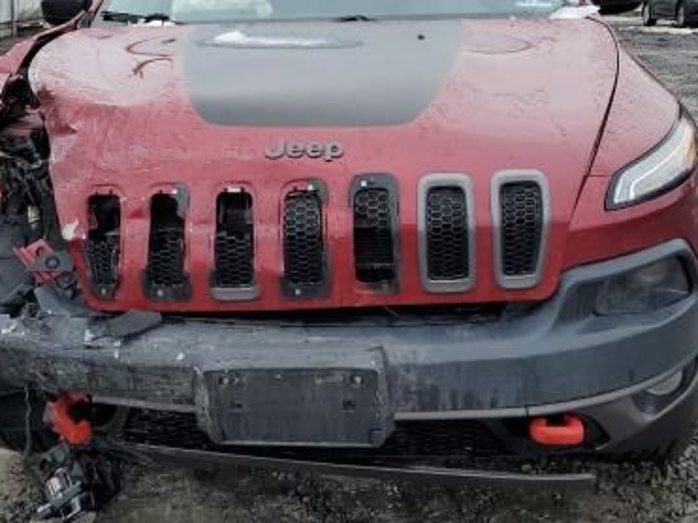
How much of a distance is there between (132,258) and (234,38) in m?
0.99

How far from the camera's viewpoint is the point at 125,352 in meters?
1.87

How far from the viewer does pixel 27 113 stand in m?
2.58

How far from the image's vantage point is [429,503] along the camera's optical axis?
2.47 metres

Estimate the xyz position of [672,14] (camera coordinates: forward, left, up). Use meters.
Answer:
(18.81, -6.70, 5.12)

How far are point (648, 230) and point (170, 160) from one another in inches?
40.2

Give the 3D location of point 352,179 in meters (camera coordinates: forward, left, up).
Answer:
(1.88, -0.01, 0.17)

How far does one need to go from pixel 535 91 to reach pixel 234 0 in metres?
1.37

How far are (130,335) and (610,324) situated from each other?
98cm

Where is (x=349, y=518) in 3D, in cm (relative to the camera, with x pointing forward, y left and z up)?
(240, 0, -65)

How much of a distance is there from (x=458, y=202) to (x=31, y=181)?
108cm

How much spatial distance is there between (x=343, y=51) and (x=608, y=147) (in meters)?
0.79

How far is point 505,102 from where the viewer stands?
2103 mm

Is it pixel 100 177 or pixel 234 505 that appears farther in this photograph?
pixel 234 505

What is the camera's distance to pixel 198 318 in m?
1.95

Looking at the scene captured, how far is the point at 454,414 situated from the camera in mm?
1823

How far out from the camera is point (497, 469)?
6.65 ft

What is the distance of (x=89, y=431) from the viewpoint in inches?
80.5

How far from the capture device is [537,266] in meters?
1.86

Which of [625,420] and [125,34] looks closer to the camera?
[625,420]

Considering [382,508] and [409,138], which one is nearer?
[409,138]
